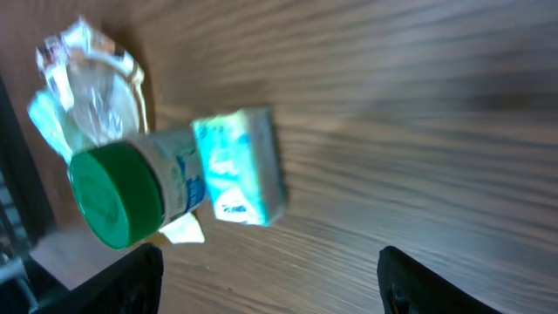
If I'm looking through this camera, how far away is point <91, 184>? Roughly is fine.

Around 17 centimeters.

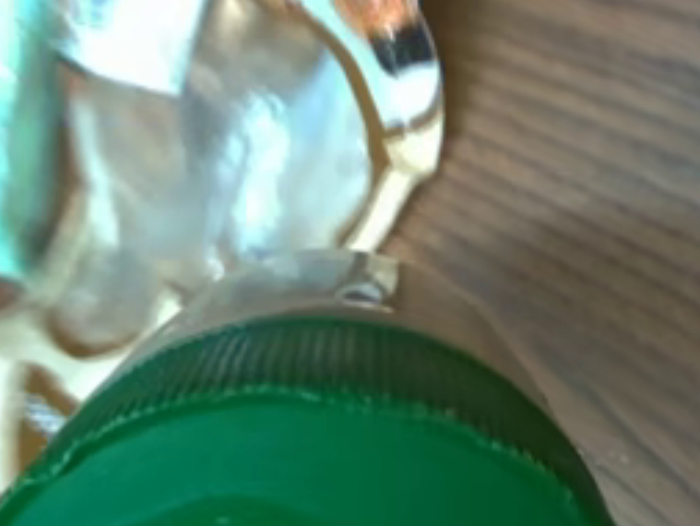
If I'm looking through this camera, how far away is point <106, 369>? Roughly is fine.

Around 27 centimeters.

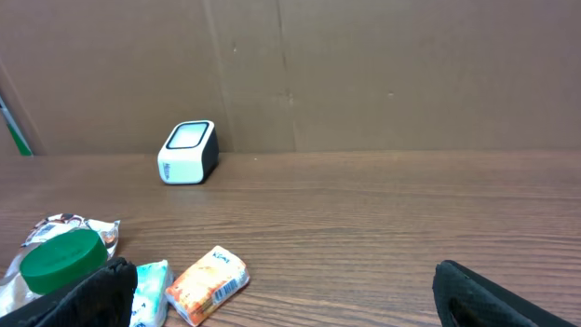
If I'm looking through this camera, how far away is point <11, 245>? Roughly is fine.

Around 46 centimeters.

